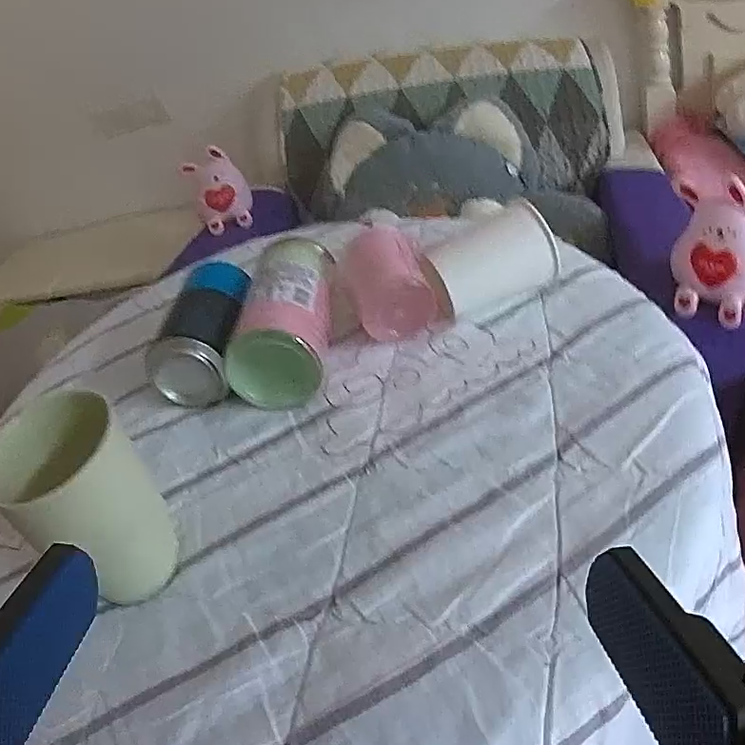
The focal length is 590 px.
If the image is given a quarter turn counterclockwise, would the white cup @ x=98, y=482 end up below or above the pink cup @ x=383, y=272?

below

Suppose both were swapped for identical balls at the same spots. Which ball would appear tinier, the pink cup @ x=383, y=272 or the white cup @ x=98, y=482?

the pink cup

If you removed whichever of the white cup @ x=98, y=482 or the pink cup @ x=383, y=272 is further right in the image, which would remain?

the white cup

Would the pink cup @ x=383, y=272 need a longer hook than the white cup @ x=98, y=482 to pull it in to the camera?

yes

